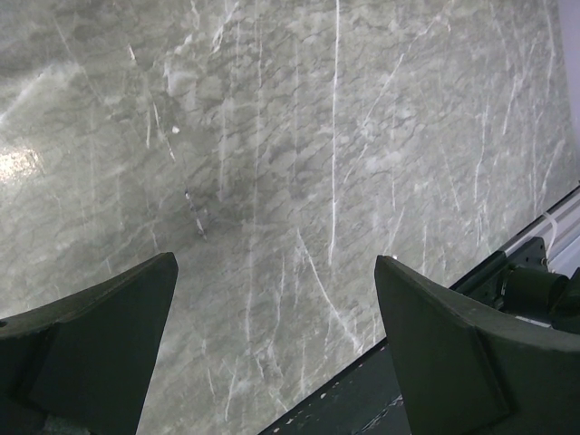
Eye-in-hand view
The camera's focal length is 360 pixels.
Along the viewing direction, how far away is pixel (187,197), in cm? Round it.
26 centimeters from the camera.
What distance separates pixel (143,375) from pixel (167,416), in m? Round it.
Straight line: 0.18 meters.
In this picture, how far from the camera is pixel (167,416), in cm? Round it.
Around 26 centimeters.
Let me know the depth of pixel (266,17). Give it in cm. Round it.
Roughly 28 centimeters.
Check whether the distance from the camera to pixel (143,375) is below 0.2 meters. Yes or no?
yes
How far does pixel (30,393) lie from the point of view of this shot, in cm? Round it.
Pixel (30,393) sits about 7 centimeters away.
